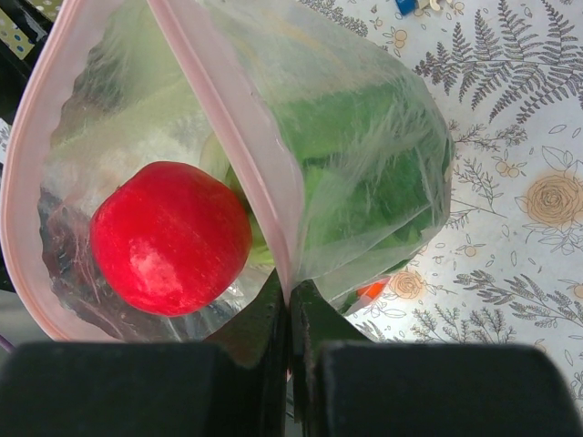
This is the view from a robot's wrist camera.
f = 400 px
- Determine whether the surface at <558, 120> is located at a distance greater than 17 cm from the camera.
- yes
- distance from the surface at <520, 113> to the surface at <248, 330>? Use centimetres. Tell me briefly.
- ~34 cm
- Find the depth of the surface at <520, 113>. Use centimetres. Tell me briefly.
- The camera is 33 cm from the surface at <520, 113>.
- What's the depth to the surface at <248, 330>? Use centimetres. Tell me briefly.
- Around 8 cm.
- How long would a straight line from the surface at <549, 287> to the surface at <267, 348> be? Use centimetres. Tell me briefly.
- Looks like 34 cm.
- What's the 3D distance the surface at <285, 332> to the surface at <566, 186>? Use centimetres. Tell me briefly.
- I'd say 33 cm.
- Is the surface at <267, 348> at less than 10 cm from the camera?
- yes
